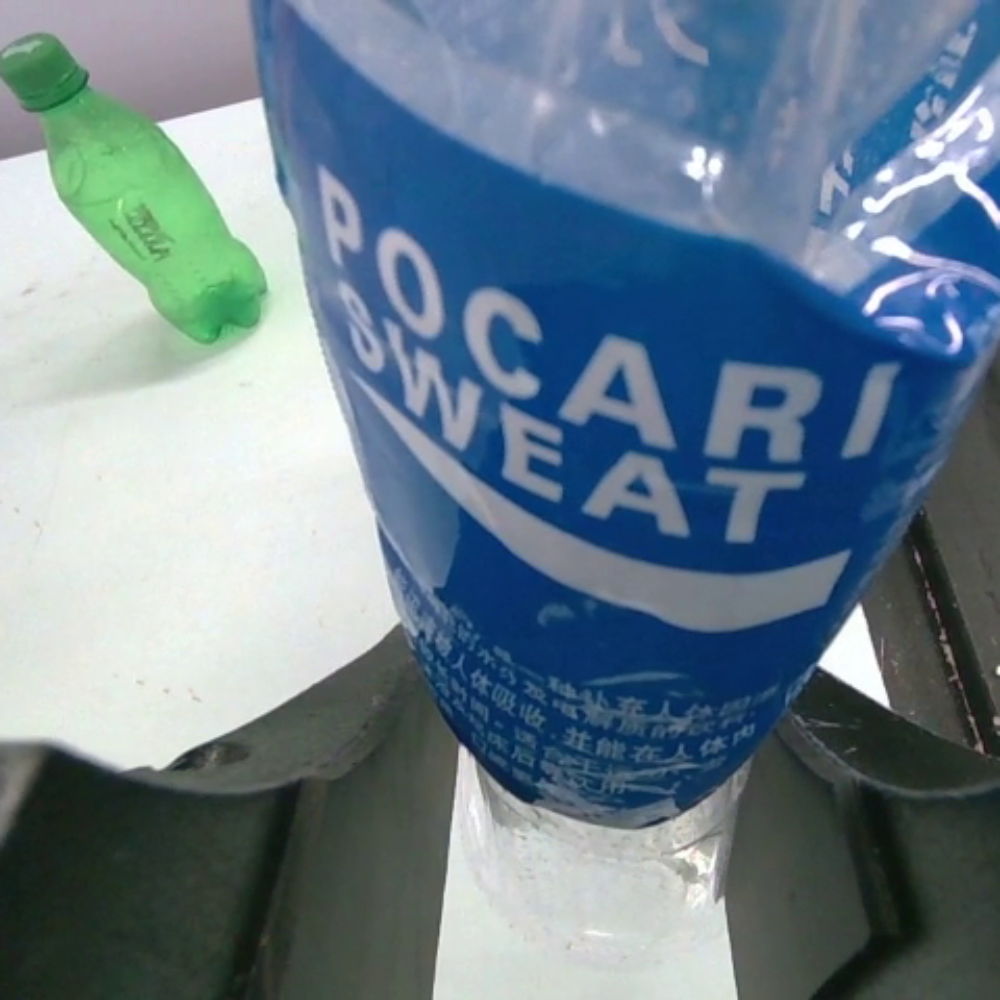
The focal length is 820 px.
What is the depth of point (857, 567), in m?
0.066
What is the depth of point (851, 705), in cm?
9.3
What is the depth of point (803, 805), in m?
0.078
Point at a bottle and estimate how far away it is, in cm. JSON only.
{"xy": [126, 182], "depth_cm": 38.6}
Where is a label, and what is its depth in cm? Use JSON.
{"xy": [648, 457], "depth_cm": 5.3}
